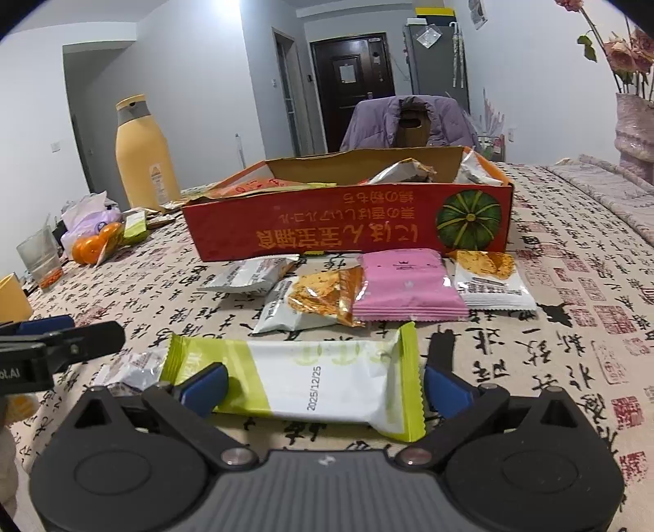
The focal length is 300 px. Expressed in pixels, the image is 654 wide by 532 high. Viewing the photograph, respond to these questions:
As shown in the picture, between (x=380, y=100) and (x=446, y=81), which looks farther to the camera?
(x=446, y=81)

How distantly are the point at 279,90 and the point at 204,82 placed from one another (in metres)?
0.916

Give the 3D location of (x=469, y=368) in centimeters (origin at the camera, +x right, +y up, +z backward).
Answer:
(8.0, -4.1, -15.6)

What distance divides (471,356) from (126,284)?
1.240ft

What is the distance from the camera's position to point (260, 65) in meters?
2.325

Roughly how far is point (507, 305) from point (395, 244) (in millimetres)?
114

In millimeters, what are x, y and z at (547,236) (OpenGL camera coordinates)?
(244, 66, -269)

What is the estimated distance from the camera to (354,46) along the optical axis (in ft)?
11.221

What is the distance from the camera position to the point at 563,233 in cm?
26.9

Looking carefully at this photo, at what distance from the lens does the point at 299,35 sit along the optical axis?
3.190 m

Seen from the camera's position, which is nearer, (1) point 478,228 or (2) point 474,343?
(2) point 474,343

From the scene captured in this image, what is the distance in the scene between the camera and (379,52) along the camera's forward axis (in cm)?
341.4

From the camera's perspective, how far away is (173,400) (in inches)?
2.98

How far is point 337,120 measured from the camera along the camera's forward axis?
4182mm

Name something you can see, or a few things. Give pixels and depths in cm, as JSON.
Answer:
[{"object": "grey-white packet", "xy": [249, 278], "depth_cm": 25.4}, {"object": "table", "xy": [572, 294], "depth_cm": 18.7}, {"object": "pink rectangular packet", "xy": [404, 287], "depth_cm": 19.6}, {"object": "orange-and-white foil packet", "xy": [311, 302], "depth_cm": 20.5}]

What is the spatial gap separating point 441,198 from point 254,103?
2.797 metres

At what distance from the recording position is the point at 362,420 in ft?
0.381

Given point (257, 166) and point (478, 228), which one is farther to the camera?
point (257, 166)
